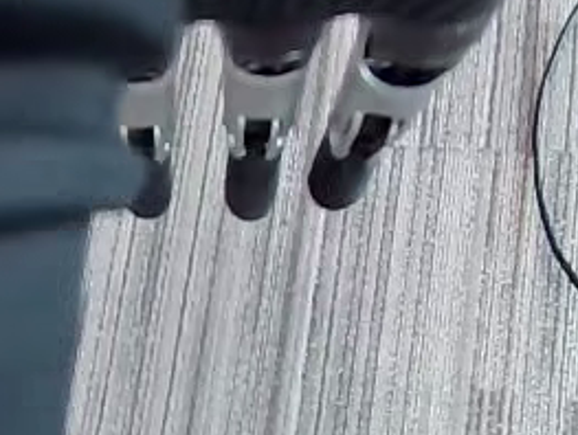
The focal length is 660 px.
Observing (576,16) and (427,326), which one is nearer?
(427,326)

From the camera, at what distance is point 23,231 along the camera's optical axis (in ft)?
0.29

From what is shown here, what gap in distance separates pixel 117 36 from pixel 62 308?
0.05m

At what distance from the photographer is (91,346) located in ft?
2.11

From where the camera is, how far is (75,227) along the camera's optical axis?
3.80 inches

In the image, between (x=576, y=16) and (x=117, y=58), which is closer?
(x=117, y=58)

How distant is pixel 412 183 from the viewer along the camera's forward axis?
70.9 centimetres

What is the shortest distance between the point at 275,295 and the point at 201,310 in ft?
0.25

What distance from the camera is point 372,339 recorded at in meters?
0.64

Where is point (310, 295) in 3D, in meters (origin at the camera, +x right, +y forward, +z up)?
(0.021, 0.661, -0.075)

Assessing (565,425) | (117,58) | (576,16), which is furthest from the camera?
(576,16)

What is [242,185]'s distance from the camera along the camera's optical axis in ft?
0.62

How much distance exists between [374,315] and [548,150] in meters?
0.23

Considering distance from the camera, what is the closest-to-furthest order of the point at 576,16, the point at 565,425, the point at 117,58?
the point at 117,58
the point at 565,425
the point at 576,16

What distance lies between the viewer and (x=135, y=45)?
0.06m

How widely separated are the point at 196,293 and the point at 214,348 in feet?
0.20

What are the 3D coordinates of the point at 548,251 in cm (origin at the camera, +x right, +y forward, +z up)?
(23.0, 67.3, -3.6)

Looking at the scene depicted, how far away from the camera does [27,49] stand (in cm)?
6.7

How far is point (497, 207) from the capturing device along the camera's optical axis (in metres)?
0.69

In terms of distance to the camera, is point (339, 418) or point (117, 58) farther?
point (339, 418)

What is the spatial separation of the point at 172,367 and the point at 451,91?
1.277 ft

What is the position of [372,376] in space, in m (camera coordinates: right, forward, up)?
(0.078, 0.626, -0.147)

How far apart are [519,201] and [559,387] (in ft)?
0.59
